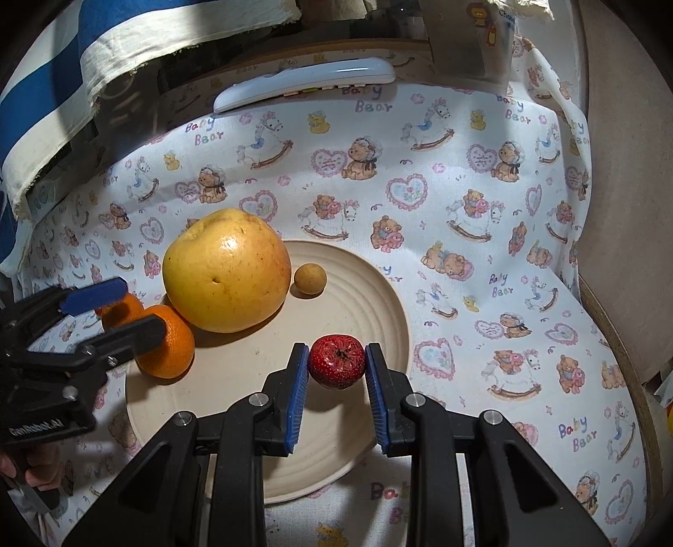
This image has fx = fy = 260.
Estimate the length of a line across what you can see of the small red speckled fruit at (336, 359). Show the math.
Physical span ≈ 2.5 cm
Edge pixels: (336, 334), (336, 389)
Span in the image = 389 - 334 = 55 px
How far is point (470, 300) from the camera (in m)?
0.215
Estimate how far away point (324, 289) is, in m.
0.190
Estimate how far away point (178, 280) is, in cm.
13.2
